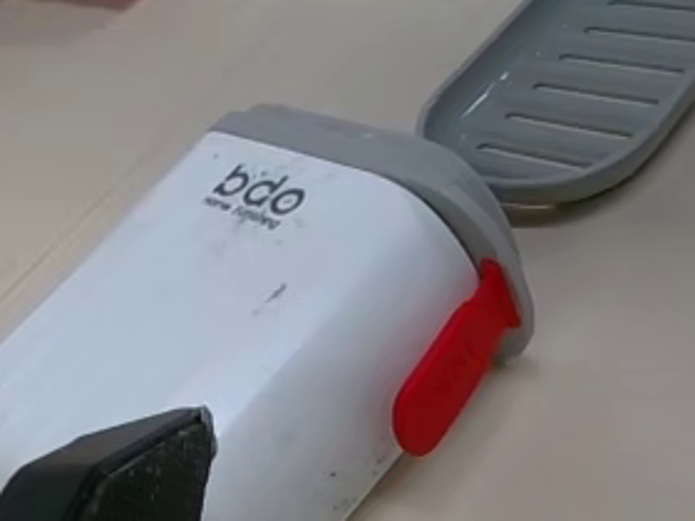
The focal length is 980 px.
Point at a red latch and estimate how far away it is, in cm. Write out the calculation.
Pixel: (450, 368)
Opposite edges: (402, 446), (508, 281)
Size in pixels = √((508 - 402)² + (446 - 281)²) = 196 px
Actual size ≈ 3.2 cm
Depth = focal length × actual size / size in pixels = 980 × 3.2 / 196 = 16.0 cm
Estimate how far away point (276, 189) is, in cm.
16.0
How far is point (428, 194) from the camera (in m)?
0.152
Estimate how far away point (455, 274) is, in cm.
15.2
